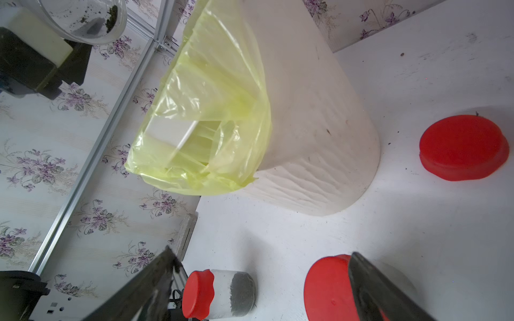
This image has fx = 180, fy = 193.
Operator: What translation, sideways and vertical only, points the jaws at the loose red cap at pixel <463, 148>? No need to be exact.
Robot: 9 in right, 0 in up
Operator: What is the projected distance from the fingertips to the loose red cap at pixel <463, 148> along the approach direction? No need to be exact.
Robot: 5 in
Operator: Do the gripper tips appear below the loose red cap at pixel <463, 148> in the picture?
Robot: yes
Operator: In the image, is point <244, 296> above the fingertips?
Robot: no
